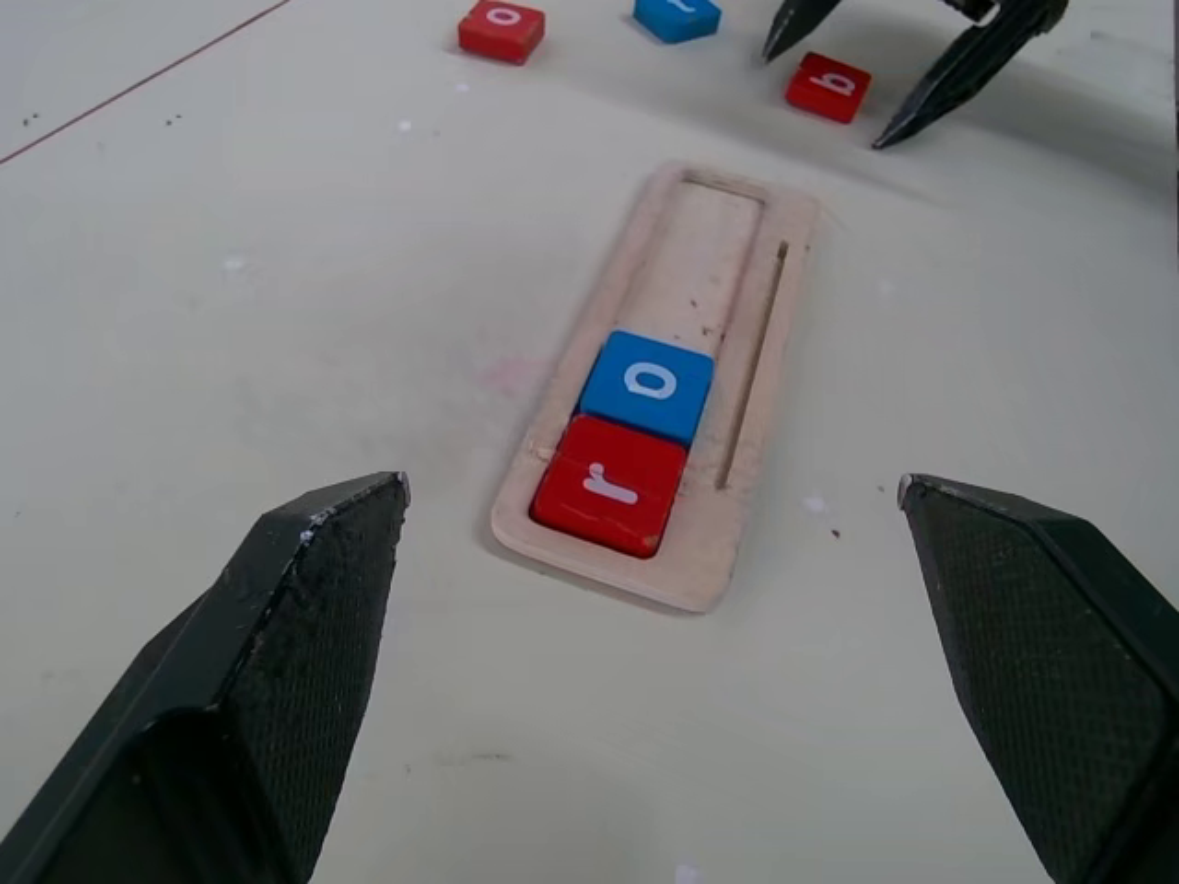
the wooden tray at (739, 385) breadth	6.0 cm
